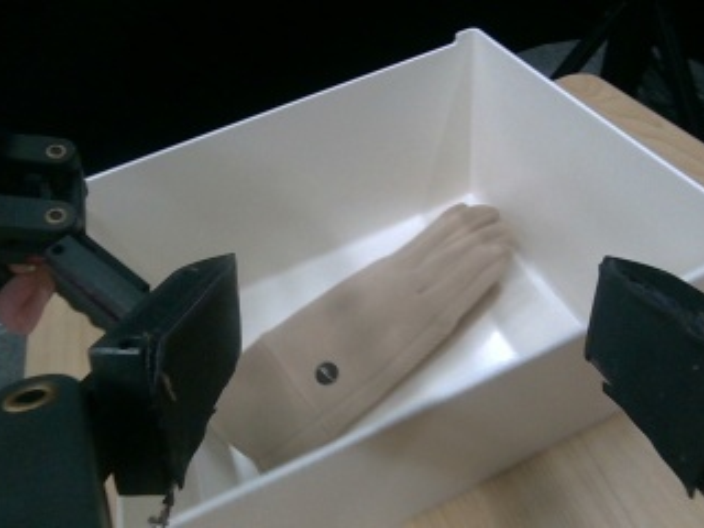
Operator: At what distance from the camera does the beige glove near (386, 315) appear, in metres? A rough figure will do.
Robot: 0.32 m
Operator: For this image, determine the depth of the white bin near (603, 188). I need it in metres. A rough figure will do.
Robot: 0.25 m
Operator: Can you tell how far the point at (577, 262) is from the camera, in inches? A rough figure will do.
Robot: 12 in
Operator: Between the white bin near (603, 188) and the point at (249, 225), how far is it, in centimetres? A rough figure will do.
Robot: 23 cm
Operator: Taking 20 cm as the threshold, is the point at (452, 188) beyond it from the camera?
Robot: yes
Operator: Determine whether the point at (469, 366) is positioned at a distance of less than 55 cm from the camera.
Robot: yes
